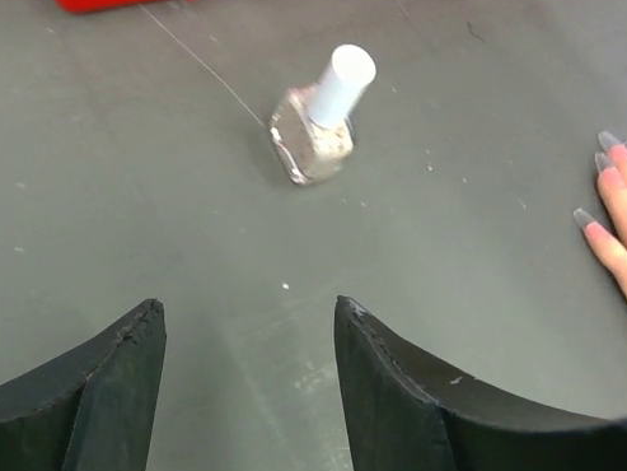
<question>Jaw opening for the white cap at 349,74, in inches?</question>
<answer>0.6 in</answer>
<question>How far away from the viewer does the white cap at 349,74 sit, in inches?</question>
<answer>6.9 in</answer>
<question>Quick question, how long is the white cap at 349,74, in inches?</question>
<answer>1.3 in</answer>
